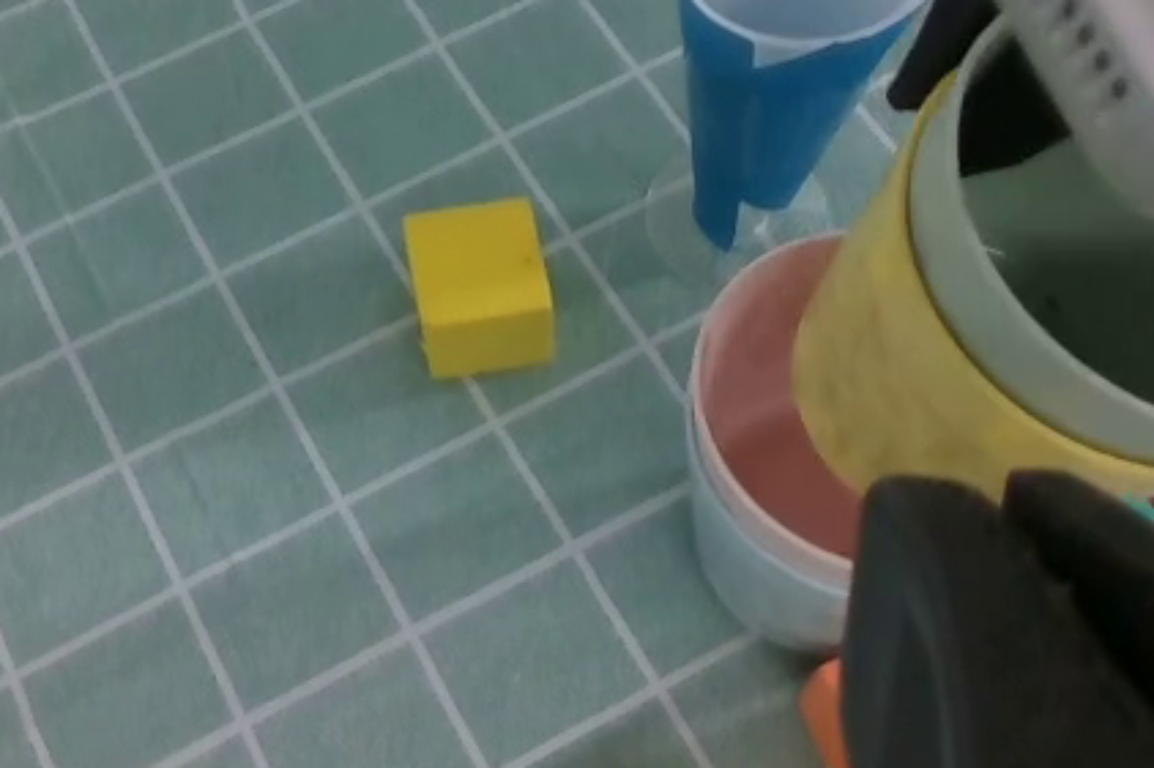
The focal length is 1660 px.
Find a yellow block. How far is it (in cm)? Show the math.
Position in the image: (482, 282)
Endpoints: (467, 205), (495, 369)
Span in pixels = sqrt((495 - 467)**2 + (369 - 205)**2) = 166 px
Actual span ~ 4.8 cm
Depth = focal length * actual span / span in pixels = 1660 * 4.8 / 166 = 48.0 cm
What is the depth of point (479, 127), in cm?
52.3
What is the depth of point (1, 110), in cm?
54.2
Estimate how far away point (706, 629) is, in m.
0.43
